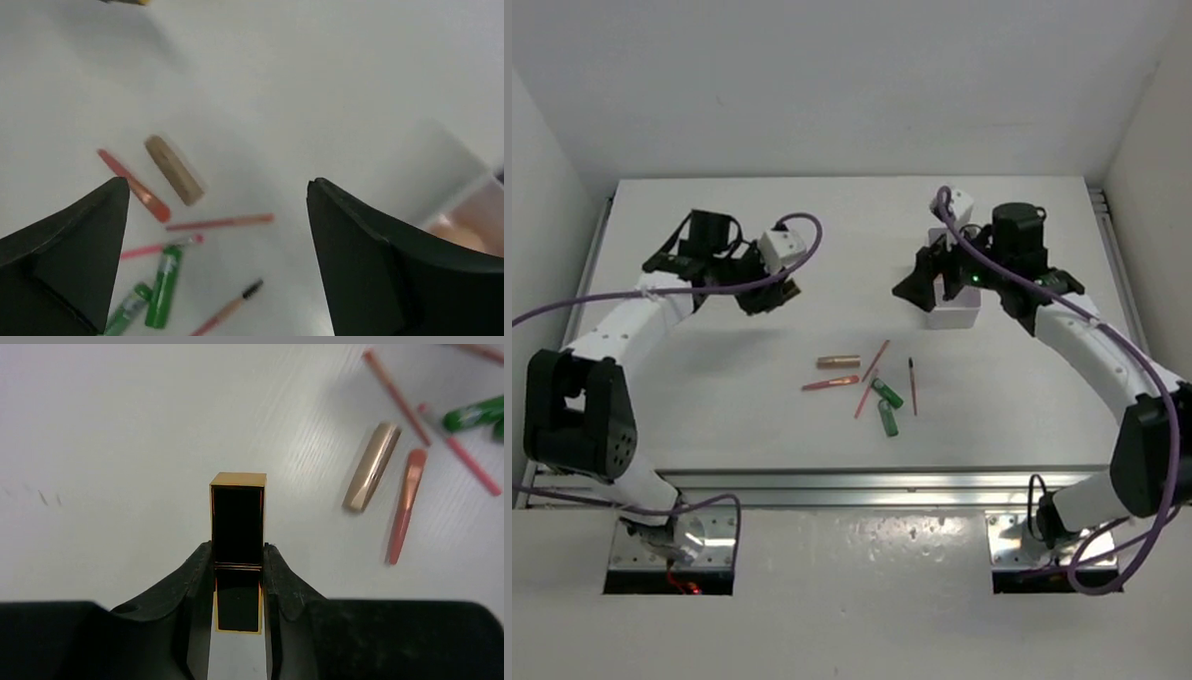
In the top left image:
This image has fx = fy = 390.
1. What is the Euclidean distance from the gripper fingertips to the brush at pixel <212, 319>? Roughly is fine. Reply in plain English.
238mm away.
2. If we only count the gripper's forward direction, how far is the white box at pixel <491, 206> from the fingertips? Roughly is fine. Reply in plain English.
About 46mm along the axis.
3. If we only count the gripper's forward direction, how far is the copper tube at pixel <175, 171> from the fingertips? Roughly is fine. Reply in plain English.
Something like 137mm.
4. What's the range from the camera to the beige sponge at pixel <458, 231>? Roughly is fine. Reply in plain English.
Estimated at 308mm.
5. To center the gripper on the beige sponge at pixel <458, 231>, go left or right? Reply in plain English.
Hmm, right.
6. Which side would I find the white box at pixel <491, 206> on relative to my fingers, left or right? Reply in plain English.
I'd say right.
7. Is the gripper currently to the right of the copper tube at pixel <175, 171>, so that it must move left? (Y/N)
Y
